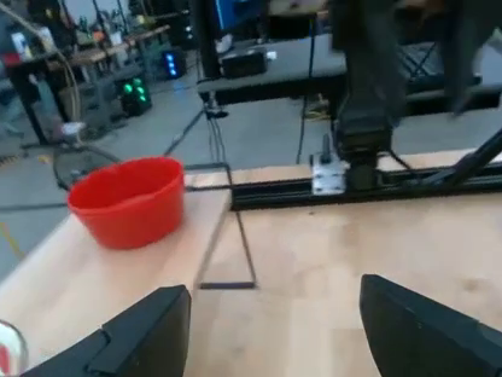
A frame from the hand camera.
At what distance from the camera does the red mini bowl appear?
43.8cm
check: width of the red mini bowl < 5cm? Return a boolean.
False
